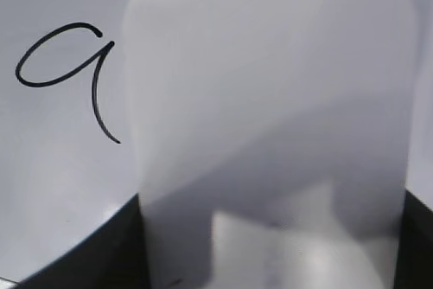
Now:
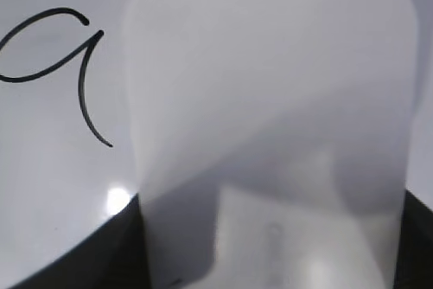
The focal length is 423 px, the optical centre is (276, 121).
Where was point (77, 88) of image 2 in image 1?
[90, 92]
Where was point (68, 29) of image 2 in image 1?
[84, 41]
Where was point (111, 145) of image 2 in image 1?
[119, 142]
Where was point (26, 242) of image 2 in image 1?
[42, 235]
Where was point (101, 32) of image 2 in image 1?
[112, 42]
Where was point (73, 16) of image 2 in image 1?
[88, 29]
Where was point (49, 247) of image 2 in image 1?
[63, 239]
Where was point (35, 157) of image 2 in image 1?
[52, 154]
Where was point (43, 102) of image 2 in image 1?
[61, 105]
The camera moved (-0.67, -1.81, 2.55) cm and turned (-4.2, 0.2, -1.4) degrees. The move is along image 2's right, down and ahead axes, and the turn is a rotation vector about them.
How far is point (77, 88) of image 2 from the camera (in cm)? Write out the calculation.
Same point in image 1: (90, 92)
Lens distortion: small
Without the rotation = (90, 92) rotated by (4.2, -0.2, 1.4) degrees = (88, 56)
Parallax in y = 56 - 88 = -32 px
Pixels from centre = 56 - 121 = -65 px
Depth = (focal length × move down - pixels from centre × move ahead) / parallax = (423 × (-1.81) - (-65) × 2.55) / (-32) = (-765.63 - (-165.75)) / (-32) = -599.88 / (-32) = 18.7 cm
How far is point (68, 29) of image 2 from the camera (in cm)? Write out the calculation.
Same point in image 1: (84, 41)
Lens distortion: small
Without the rotation = (84, 41) rotated by (4.2, -0.2, 1.4) degrees = (81, 3)
Parallax in y = 3 - 29 = -26 px
Pixels from centre = 3 - 121 = -118 px
Depth = (focal length × move down - pixels from centre × move ahead) / parallax = (423 × (-1.81) - (-118) × 2.55) / (-26) = (-765.63 - (-300.9)) / (-26) = -464.73 / (-26) = 17.9 cm
